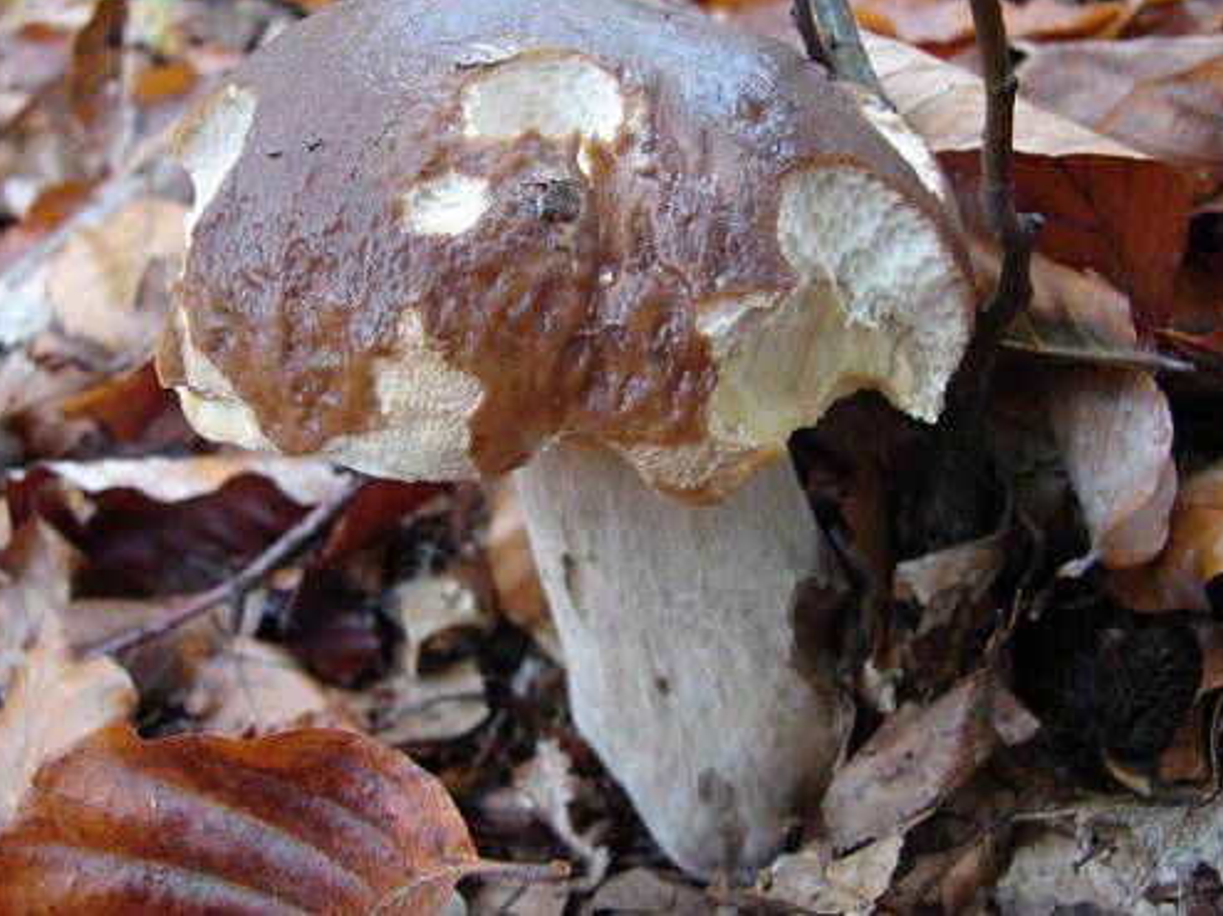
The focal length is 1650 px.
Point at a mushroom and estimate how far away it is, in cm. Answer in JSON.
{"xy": [583, 332], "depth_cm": 18.2}
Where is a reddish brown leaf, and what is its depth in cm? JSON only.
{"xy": [1053, 177], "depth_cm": 22.4}
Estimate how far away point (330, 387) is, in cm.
18.5
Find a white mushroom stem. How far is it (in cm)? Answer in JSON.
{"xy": [689, 647], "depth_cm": 22.7}
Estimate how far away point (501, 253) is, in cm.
18.1
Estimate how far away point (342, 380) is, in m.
0.184
